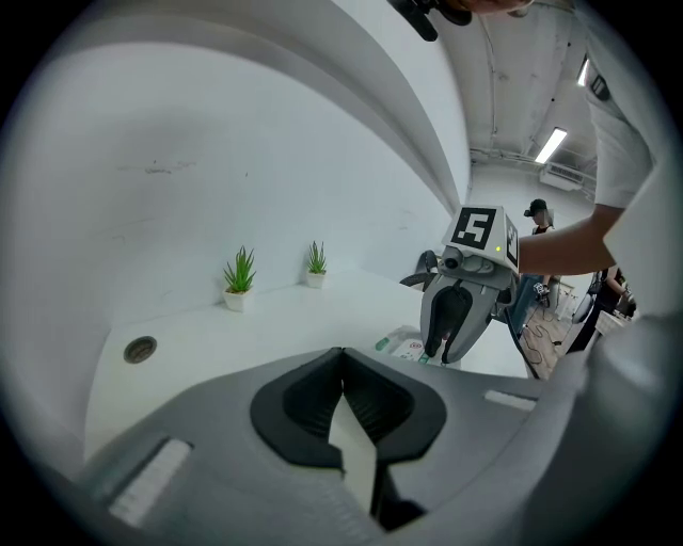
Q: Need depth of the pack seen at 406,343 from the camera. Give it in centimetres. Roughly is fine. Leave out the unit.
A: 24
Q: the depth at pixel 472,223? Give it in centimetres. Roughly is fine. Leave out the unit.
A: 16
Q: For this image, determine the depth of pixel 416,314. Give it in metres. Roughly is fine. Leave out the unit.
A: 0.40
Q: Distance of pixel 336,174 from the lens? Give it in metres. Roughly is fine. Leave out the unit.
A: 0.46
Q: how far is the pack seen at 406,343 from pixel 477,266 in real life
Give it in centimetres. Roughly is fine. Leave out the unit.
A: 16
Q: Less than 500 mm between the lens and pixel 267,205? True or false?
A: true
